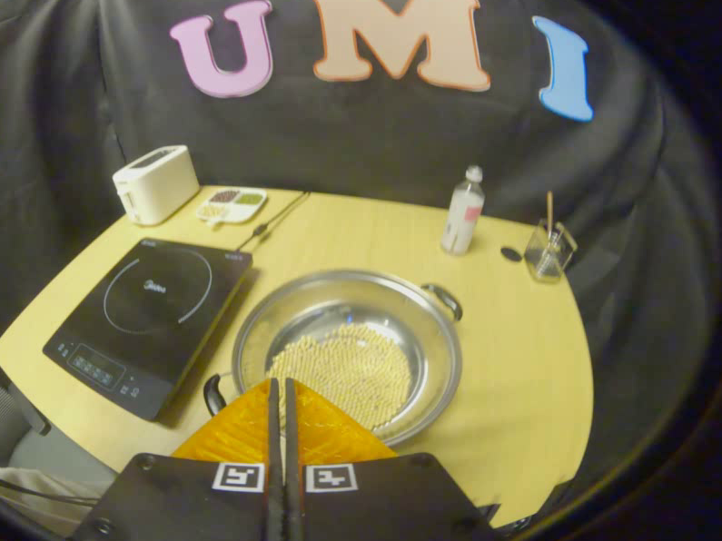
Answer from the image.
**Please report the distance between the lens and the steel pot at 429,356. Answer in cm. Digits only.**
37.5

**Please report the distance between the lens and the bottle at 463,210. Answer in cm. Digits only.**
52.3

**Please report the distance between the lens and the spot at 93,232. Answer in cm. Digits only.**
62.4

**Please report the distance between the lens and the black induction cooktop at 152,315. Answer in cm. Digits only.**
33.0

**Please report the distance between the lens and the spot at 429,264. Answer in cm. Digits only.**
56.9

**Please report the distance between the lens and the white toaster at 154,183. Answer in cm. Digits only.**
51.0

